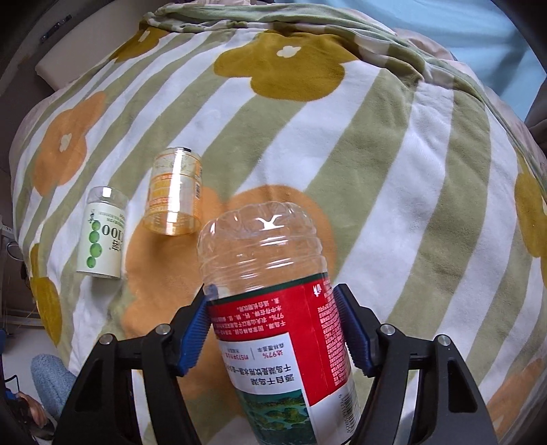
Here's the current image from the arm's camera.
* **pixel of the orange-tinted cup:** column 174, row 199
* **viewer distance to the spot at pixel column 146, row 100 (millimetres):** 295
